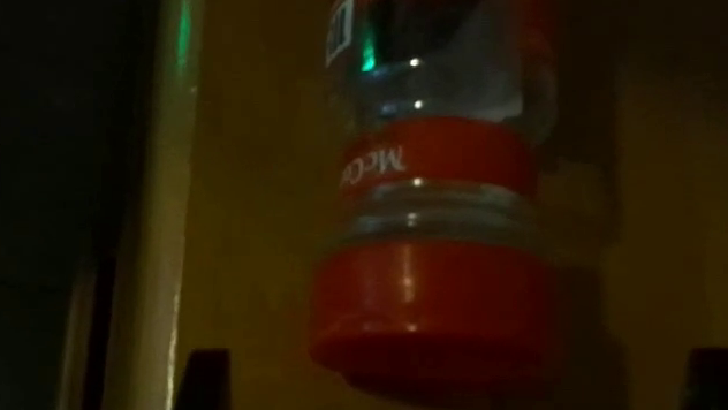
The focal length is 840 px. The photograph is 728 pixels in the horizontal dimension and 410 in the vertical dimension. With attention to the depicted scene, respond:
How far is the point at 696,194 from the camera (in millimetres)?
268

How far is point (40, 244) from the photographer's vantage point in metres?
0.986

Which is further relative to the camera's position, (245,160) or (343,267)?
(245,160)

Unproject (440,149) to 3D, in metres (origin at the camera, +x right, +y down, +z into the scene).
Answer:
(0.016, -0.011, 0.178)

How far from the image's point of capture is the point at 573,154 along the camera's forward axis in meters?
0.253

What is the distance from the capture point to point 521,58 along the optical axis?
18.8cm

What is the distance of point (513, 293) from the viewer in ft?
0.551

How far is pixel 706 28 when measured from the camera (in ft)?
0.961

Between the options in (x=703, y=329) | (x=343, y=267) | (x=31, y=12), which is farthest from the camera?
(x=31, y=12)

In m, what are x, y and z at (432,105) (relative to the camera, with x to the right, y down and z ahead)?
(0.014, -0.021, 0.182)

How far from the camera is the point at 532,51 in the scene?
18.9 cm

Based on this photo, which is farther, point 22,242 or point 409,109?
point 22,242

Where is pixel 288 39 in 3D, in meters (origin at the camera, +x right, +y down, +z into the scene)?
(-0.020, -0.043, 0.222)

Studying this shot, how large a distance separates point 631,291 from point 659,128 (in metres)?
0.056

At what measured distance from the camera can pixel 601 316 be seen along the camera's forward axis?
23.8 cm

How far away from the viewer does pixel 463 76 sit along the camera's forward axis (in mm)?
184

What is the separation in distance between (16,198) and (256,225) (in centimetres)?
88.2

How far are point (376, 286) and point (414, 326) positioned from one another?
0.012 metres

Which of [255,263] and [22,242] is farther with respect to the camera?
[22,242]

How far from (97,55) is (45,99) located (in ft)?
0.297

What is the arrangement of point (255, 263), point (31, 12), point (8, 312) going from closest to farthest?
point (255, 263) < point (8, 312) < point (31, 12)

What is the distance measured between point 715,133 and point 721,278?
4.9cm

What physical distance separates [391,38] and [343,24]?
0.014 m
